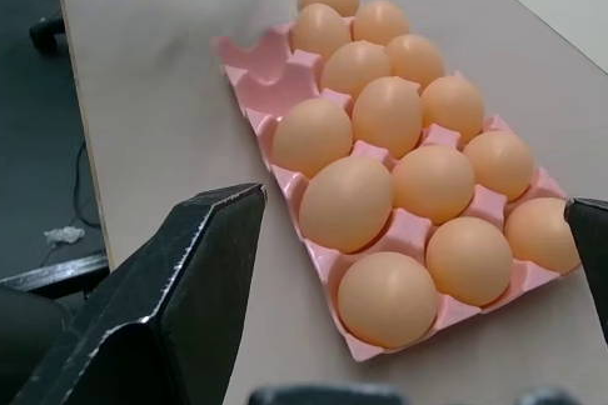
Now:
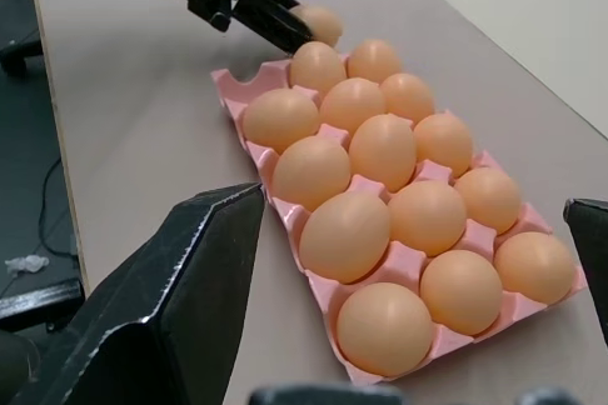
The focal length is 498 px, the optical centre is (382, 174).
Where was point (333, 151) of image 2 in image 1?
[334, 115]
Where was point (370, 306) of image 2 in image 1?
[372, 277]
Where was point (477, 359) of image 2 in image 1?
[484, 330]
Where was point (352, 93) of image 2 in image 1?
[355, 56]
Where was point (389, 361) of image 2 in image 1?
[391, 333]
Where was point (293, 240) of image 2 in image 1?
[292, 209]
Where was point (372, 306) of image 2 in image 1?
[373, 277]
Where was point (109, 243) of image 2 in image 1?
[112, 215]
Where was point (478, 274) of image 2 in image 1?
[486, 242]
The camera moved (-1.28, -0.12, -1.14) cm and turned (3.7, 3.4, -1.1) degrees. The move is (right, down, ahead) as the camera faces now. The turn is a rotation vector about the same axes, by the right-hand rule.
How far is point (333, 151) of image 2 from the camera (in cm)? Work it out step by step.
Same point in image 1: (334, 115)
Lens distortion: small
Without the rotation = (334, 115) rotated by (-3.7, -3.4, 1.1) degrees = (305, 146)
Shift in x = 305 - 333 = -28 px
Pixels from centre = 305 - 382 = -77 px
Depth = (focal length · move right - pixels from centre · move ahead) / shift = (498 · (-1.28) - (-77) · (-1.14)) / (-28) = (-637.44 - 87.78) / (-28) = -725.22 / (-28) = 25.9 cm
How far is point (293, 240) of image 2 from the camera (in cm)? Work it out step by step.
Same point in image 1: (292, 209)
Lens distortion: small
Without the rotation = (292, 209) rotated by (-3.7, -3.4, 1.1) degrees = (259, 240)
Shift in x = 259 - 293 = -34 px
Pixels from centre = 259 - 382 = -123 px
Depth = (focal length · move right - pixels from centre · move ahead) / shift = (498 · (-1.28) - (-123) · (-1.14)) / (-34) = (-637.44 - 140.22) / (-34) = -777.66 / (-34) = 22.9 cm
